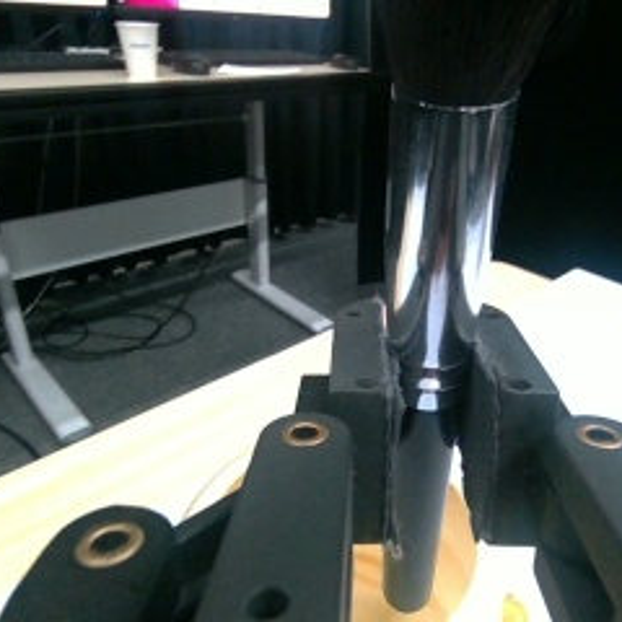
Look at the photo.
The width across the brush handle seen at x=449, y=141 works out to 1.4 centimeters.
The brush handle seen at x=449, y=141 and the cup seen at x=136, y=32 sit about 112.7 centimeters from each other.
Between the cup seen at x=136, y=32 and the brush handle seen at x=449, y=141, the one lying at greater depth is the cup.
